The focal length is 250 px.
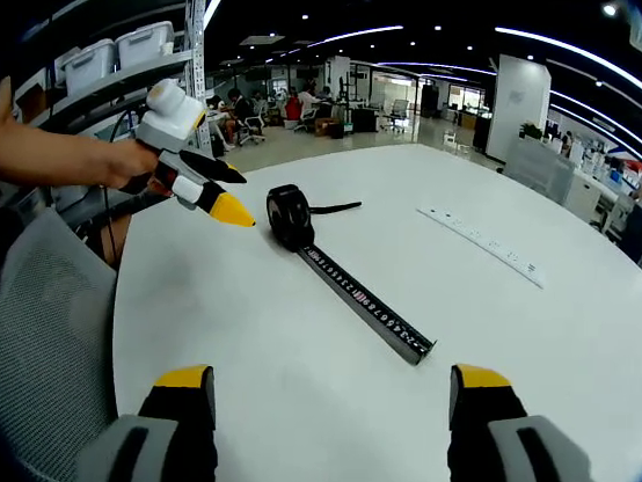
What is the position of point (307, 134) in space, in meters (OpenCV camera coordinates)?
(-0.287, -2.144, 4.625)

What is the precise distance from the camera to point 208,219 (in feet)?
1.525

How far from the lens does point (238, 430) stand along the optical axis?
0.157 meters

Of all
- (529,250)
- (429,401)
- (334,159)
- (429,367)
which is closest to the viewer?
(429,401)

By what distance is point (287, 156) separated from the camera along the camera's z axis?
3.356 metres

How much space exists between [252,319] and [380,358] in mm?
148

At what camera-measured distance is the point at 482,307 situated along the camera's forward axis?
0.844ft

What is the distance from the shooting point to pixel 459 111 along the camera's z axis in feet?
15.745

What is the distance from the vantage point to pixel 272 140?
4333 millimetres

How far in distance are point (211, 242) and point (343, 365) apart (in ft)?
0.990

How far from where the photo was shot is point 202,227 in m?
0.438

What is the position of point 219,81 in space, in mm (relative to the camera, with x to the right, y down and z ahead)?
(-2572, -3992, 4795)

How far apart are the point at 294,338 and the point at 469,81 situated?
22.257ft

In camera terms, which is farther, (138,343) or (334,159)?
(334,159)

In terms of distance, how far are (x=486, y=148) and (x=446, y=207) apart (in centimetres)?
537.5

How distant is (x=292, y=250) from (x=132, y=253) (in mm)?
336

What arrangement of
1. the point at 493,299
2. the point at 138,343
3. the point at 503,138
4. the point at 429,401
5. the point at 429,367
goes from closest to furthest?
the point at 429,401
the point at 429,367
the point at 138,343
the point at 493,299
the point at 503,138

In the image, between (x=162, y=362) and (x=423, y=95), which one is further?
(x=423, y=95)

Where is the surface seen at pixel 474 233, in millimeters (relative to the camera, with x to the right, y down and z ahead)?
(288, -17, 396)

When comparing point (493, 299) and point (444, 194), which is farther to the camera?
point (444, 194)

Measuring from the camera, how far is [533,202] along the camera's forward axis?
1.804 feet

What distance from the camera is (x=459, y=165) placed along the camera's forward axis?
2.565 feet

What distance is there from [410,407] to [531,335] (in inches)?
7.62
